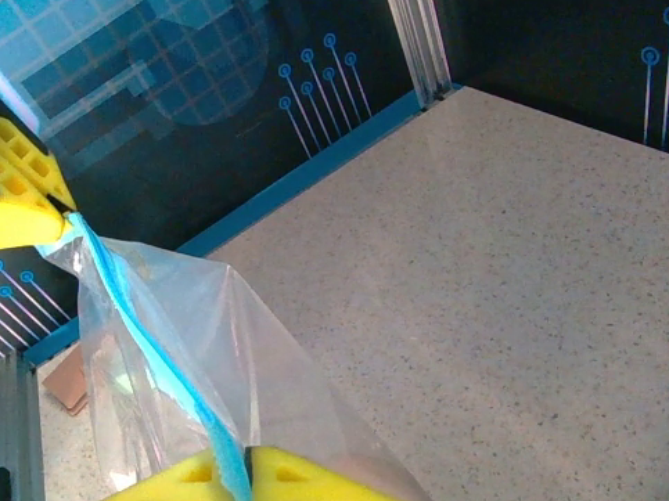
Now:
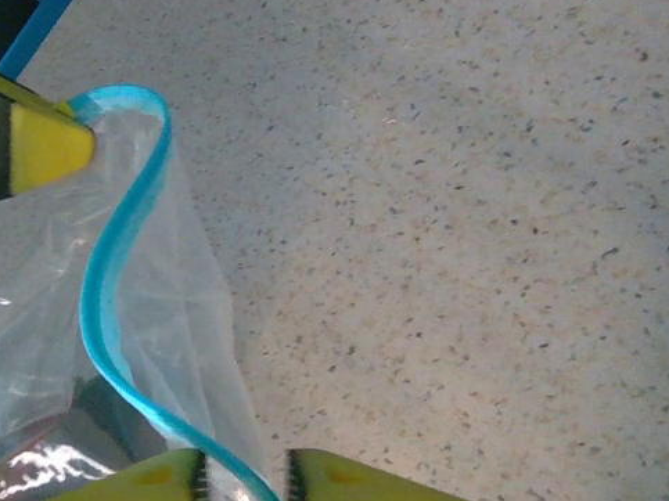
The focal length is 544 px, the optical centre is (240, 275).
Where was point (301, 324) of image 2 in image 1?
[519, 396]
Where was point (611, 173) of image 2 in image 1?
out of view
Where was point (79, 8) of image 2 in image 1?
[350, 173]
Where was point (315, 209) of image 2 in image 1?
[534, 335]
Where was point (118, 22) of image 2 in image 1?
[383, 190]
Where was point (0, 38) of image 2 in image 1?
[276, 172]
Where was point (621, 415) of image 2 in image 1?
out of view
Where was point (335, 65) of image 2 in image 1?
[554, 259]
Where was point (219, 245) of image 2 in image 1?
[460, 340]
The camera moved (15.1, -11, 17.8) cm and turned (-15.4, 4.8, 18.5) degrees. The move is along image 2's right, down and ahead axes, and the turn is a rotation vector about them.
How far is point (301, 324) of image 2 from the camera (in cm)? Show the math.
Match in image 1: (519, 396)
Lens distortion: small
Corrected for the turn = (519, 396) rotated by (15.4, -4.8, -18.5) degrees = (464, 165)
Shift in x = 464 − 301 = 163 px
Pixels from centre = 464 − 240 = 224 px
Depth = (focal length × move right − pixels from centre × move ahead) / shift = (544 × 15.1 − 224 × 17.8) / 163 = (8214.4 − 3987.2) / 163 = 4227.2 / 163 = 25.9 cm
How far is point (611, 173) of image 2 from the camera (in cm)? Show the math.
Match in image 1: out of view, so can't triangulate
Depth ≈ 20.2 cm
